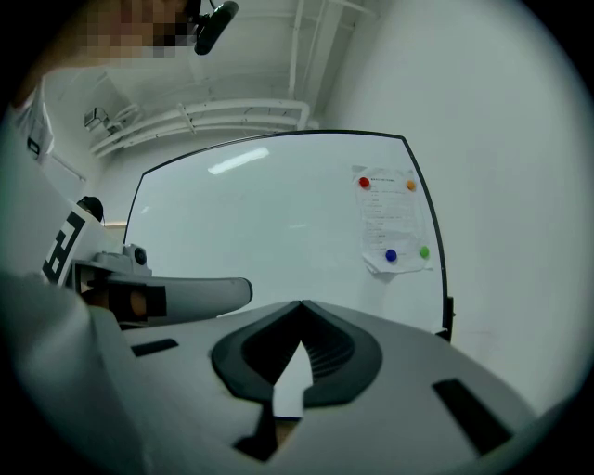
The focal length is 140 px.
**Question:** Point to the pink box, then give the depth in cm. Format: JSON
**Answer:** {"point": null, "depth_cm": null}

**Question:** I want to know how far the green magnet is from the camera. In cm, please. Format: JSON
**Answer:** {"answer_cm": 30.0}

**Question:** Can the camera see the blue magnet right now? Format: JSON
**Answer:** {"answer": true}

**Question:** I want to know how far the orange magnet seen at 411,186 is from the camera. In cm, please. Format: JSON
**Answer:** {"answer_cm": 34.1}

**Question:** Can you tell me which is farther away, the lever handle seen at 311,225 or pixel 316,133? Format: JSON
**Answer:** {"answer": null}

